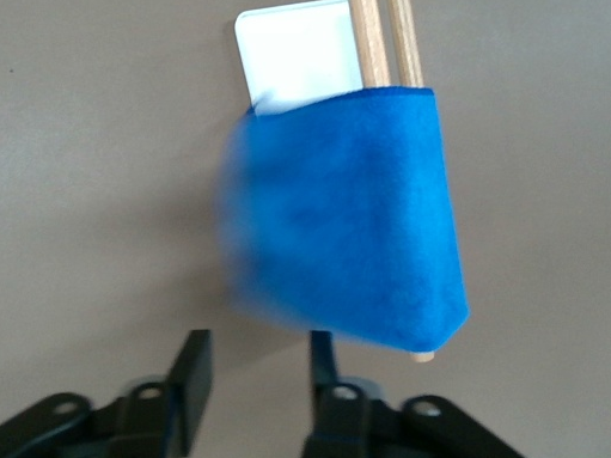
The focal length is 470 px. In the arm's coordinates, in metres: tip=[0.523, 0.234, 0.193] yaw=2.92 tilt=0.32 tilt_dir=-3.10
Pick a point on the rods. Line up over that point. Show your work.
Rods: at (361, 5)
Where the gripper would land: (195, 283)
Gap right in the image ≈ 0.073 m
Gap up in the image ≈ 0.163 m
Image right, in the arm's axes = (cos(yaw), sin(yaw)) = (cos(2.92), sin(2.92)) = (-0.976, 0.220)
Image up, in the arm's axes = (-sin(yaw), cos(yaw)) = (-0.220, -0.976)
Move = gap right · image right + gap up · image up = 0.073 · (-0.976, 0.220) + 0.163 · (-0.220, -0.976) = (-0.107, -0.143) m
New position = tip + move = (0.523, 0.234) + (-0.107, -0.143) = (0.416, 0.091) m
Distance to move = √((-0.107)² + (-0.143)²) = 0.179 m
Already lined up (within 0.02 m)? 0.179 ≥ 0.02, so no
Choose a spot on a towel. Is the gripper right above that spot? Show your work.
Towel: at (352, 213)
Where the gripper would land: (195, 283)
Gap right in the image ≈ 0.073 m
Gap up in the image ≈ 0.054 m
Image right, in the arm's axes = (cos(yaw), sin(yaw)) = (cos(2.92), sin(2.92)) = (-0.976, 0.220)
Image up, in the arm's axes = (-sin(yaw), cos(yaw)) = (-0.220, -0.976)
Move = gap right · image right + gap up · image up = 0.073 · (-0.976, 0.220) + 0.054 · (-0.220, -0.976) = (-0.083, -0.037) m
New position = tip + move = (0.523, 0.234) + (-0.083, -0.037) = (0.440, 0.197) m
Distance to move = √((-0.083)² + (-0.037)²) = 0.091 m
Lined up (within 0.02 m)? 0.091 ≥ 0.02, so no
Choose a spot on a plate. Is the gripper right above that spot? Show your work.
Plate: at (297, 52)
Where the gripper would land: (195, 283)
Gap right in the image ≈ 0.081 m
Gap up in the image ≈ 0.178 m
Image right, in the arm's axes = (cos(yaw), sin(yaw)) = (cos(2.92), sin(2.92)) = (-0.976, 0.220)
Image up, in the arm's axes = (-sin(yaw), cos(yaw)) = (-0.220, -0.976)
Move = gap right · image right + gap up · image up = 0.081 · (-0.976, 0.220) + 0.178 · (-0.220, -0.976) = (-0.118, -0.156) m
New position = tip + move = (0.523, 0.234) + (-0.118, -0.156) = (0.405, 0.078) m
Distance to move = √((-0.118)² + (-0.156)²) = 0.196 m
Lined up (within 0.02 m)? 0.196 ≥ 0.02, so no
